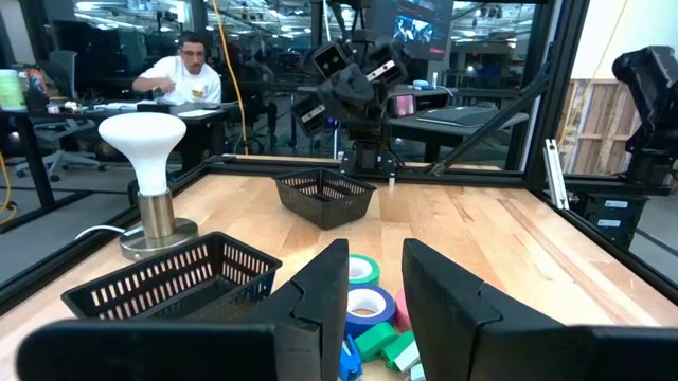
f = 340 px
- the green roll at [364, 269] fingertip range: 29.4 cm.
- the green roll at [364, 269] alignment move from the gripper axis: Right: 1.5 cm, down: 16.0 cm.
